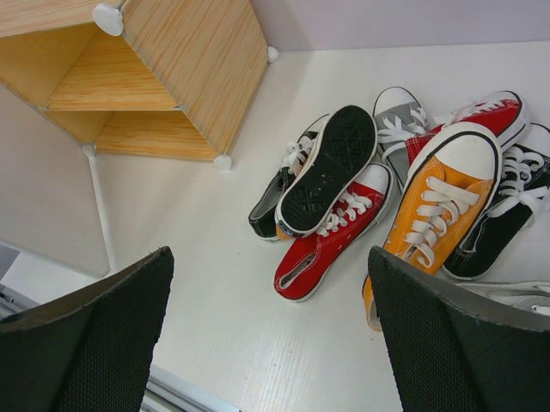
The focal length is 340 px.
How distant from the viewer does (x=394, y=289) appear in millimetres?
115

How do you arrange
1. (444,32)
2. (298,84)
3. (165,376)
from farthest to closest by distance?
(298,84)
(444,32)
(165,376)

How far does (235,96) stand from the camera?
66.1 centimetres

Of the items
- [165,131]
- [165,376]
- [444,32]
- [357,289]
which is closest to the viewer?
[357,289]

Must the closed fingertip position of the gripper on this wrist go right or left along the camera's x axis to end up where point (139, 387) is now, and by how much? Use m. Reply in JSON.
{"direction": "left", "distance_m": 0.043}

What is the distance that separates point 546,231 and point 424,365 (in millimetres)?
453

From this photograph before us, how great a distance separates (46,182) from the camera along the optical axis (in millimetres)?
612

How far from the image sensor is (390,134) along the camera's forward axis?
1.706 feet

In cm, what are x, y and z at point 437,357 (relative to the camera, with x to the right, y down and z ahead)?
(4.2, 3.9, 8.6)

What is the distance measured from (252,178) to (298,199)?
0.191 metres

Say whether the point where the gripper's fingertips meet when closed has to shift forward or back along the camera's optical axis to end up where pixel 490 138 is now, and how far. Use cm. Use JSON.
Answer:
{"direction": "forward", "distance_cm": 18.3}

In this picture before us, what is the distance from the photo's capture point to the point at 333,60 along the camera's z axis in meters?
0.712

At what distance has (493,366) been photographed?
0.209 ft

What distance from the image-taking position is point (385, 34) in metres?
0.658

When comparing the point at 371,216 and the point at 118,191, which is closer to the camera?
the point at 371,216

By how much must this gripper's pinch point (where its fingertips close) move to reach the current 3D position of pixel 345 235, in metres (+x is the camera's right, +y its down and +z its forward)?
(0.101, 0.018, 0.311)

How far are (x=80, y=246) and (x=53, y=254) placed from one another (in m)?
0.072

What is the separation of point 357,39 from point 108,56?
537 mm

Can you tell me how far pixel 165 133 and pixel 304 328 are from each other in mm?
531

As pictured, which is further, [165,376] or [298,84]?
[298,84]

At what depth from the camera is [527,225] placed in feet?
1.411

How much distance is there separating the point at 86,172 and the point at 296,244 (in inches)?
22.17

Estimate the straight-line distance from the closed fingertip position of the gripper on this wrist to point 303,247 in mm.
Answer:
334

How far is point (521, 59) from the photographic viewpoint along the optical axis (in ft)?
1.840

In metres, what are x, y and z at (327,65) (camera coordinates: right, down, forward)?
(0.116, -0.301, 0.709)

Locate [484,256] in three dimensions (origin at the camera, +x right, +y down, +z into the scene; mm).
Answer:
(249, 58, 392)

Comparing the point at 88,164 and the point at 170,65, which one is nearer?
the point at 170,65
